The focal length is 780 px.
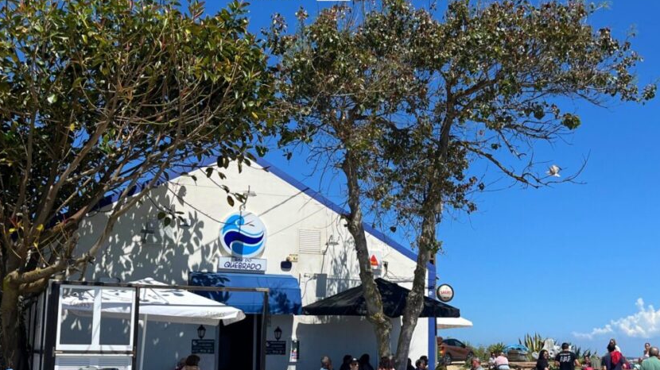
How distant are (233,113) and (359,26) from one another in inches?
144

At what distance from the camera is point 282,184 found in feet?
58.1

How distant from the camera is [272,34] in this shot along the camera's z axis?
621 inches

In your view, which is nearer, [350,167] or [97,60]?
[97,60]

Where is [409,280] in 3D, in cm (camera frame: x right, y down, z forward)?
(189, 229, 1846)

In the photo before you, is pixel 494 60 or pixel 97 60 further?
pixel 494 60

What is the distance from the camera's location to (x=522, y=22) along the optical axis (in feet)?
50.7

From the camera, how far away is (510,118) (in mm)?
16091

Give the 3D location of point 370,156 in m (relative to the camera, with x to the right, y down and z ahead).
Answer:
(0.83, -0.58, 16.00)

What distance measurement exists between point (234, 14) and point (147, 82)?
197 centimetres

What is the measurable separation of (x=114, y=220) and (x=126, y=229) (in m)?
2.63

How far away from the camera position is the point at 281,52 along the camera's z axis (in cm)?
1567

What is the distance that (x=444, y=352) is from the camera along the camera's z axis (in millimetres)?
34692

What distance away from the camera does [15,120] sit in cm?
1372

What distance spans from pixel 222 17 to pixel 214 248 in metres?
5.50

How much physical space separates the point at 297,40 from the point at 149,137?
3496 millimetres

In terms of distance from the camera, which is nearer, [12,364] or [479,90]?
[12,364]

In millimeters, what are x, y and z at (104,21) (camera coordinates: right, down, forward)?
(-3556, -2578, 12361)

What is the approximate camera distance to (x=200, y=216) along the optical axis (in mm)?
16912

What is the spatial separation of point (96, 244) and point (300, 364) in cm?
575

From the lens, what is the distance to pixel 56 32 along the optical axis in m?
11.9
